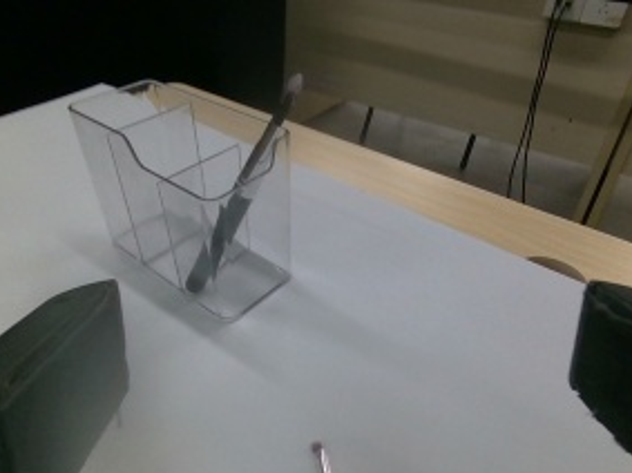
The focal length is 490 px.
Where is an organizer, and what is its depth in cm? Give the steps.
Position in the image: (166, 139)
Edges: (166, 86), (241, 315)
Span in pixels = √((241 − 166)² + (315 − 86)²) = 241 px
Physical span ≈ 15.1 cm
Depth = focal length × physical span / span in pixels = 490 × 15.1 / 241 = 30.7 cm
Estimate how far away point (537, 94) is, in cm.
123.7
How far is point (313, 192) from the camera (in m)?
0.393
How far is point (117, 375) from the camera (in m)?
0.085
